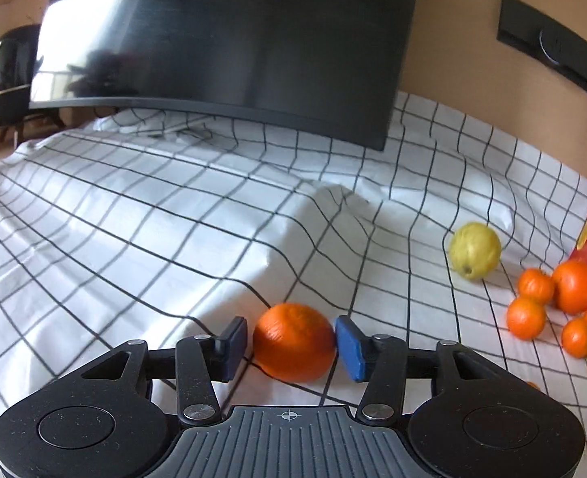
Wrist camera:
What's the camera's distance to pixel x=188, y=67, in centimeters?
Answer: About 33.0 cm.
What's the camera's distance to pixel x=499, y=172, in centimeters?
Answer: About 38.5 cm.
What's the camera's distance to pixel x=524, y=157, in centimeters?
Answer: About 35.7 cm.
